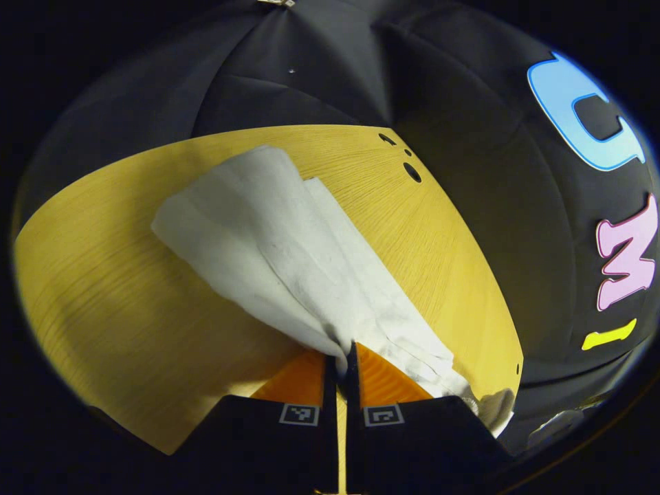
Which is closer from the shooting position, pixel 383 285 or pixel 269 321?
pixel 269 321

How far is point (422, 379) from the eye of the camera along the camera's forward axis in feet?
0.549

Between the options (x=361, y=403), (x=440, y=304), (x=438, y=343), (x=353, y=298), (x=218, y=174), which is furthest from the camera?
(x=440, y=304)

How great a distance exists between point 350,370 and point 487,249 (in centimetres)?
56.7

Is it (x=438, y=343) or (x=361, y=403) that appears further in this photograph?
(x=438, y=343)

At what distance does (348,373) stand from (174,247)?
4.84 inches

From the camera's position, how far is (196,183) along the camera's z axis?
0.384 ft

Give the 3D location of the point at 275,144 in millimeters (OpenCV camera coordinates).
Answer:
(-55, -115, 192)

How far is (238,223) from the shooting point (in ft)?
0.406

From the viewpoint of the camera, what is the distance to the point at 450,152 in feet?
1.354

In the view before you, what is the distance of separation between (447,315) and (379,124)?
513mm

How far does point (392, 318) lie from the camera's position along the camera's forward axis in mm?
179

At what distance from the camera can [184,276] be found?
0.103 metres

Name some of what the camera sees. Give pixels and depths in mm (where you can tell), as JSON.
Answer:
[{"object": "yellow wooden table", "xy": [108, 289]}, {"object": "white trousers", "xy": [308, 262], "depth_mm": 143}]

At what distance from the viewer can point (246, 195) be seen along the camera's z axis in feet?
0.427

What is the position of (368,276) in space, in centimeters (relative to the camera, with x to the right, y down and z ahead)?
(3.3, 2.8, 18.7)

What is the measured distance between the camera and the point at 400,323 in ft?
0.598

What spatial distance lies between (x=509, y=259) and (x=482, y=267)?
90mm
